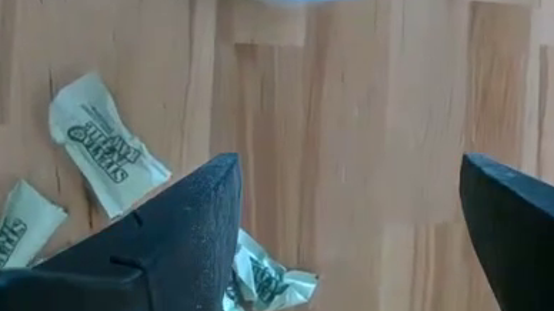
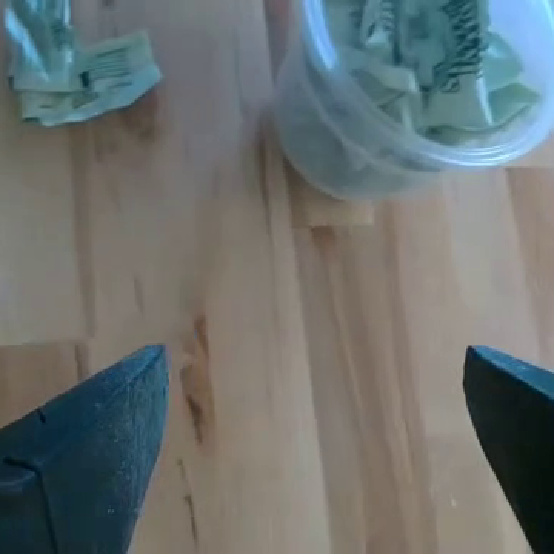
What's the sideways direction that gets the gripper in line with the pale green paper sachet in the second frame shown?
left
